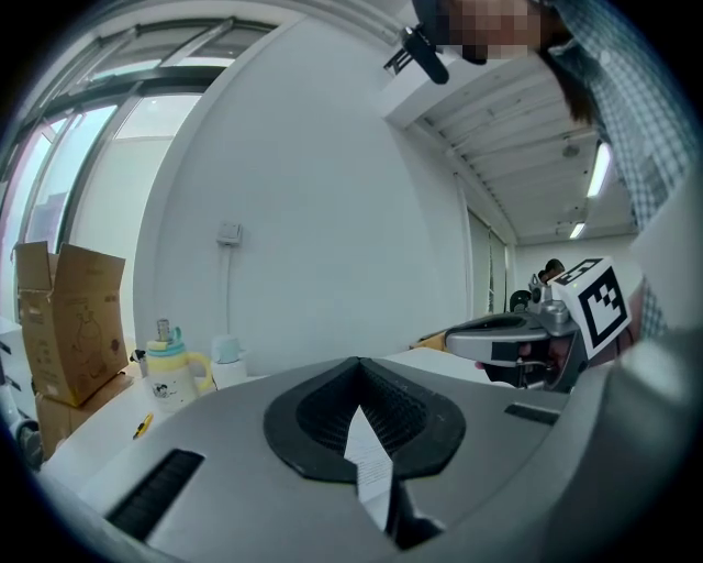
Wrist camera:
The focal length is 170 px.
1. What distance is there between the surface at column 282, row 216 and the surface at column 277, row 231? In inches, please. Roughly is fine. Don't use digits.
Three inches
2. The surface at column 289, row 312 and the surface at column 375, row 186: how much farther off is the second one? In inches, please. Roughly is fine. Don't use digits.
Ten inches
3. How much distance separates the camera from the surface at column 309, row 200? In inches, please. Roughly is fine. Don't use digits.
Twenty-seven inches
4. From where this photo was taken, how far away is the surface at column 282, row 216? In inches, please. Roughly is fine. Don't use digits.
Twenty-five inches
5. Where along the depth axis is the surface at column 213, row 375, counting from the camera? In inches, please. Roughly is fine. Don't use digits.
Eleven inches
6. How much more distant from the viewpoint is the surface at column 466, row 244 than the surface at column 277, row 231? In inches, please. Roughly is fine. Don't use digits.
Thirty-seven inches
